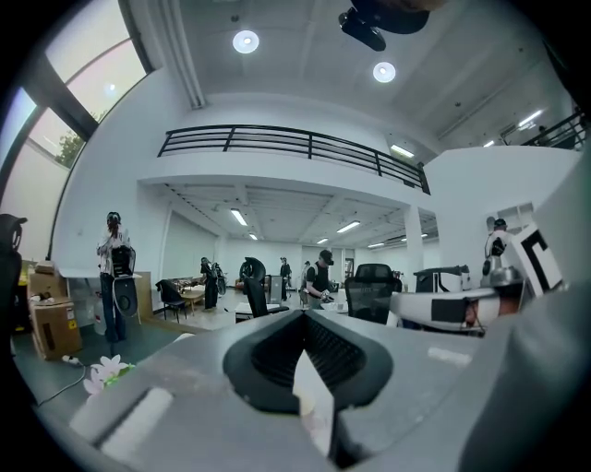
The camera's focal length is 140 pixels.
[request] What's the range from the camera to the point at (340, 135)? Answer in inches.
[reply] Looks like 100.6 inches.
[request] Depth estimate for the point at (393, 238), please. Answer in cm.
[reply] Roughly 466.6 centimetres.
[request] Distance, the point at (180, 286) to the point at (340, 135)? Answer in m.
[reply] roughly 5.253 metres
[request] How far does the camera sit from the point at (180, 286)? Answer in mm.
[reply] Approximately 2832 millimetres.
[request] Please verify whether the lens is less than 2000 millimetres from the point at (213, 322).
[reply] No
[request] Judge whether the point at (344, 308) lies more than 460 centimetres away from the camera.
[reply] No
